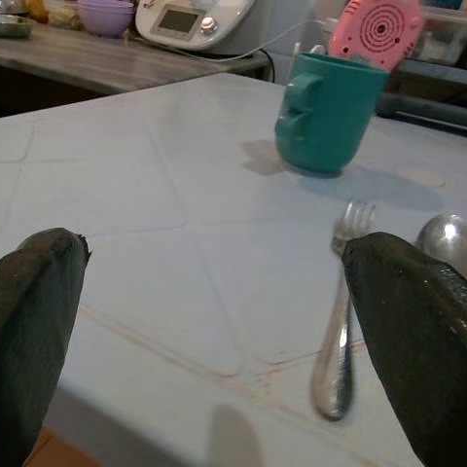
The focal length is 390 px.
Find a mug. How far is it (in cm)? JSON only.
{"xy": [332, 92], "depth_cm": 30.2}
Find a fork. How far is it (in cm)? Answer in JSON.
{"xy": [332, 375], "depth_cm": 15.7}
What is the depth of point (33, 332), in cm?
6.8
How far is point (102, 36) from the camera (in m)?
1.019
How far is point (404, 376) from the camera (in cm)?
7.5
